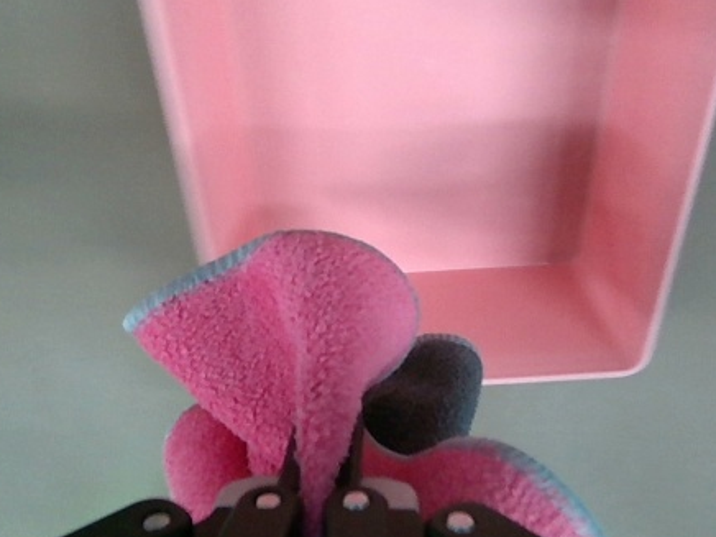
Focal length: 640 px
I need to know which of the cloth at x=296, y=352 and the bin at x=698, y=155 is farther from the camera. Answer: The bin is further away.
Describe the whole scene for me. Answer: A black gripper at the bottom of the frame is pinching a fuzzy pink cloth with blue-grey edging, and a dark grey part of the cloth shows behind it. Beyond it is an empty pink bin with rounded corners. Both are over a plain grey-green surface.
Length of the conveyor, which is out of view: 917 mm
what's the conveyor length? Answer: 917 mm
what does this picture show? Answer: A gripper holding a bunched pink cloth in front of an empty pink bin on a plain grey-green surface.
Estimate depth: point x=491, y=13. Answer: Approximately 35.0 cm.
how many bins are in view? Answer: Just one
